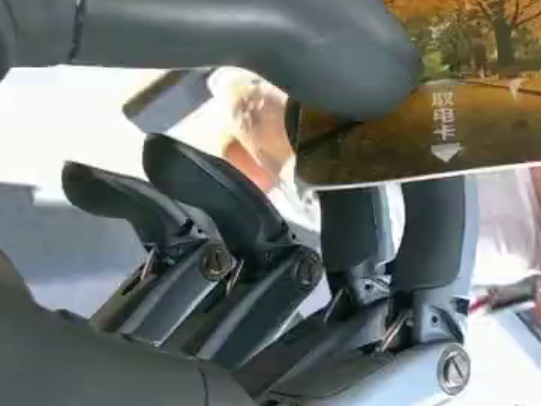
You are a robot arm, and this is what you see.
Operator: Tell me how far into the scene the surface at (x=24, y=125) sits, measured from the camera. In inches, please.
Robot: 20.6 in
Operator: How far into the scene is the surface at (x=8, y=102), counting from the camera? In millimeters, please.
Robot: 494 mm
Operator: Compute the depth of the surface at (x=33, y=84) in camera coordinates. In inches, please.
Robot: 19.6 in
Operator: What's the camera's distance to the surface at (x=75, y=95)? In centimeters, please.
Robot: 52.8 cm
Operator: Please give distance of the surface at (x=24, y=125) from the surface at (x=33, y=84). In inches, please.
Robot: 1.5 in
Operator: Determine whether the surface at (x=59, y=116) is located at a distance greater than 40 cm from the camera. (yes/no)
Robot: yes
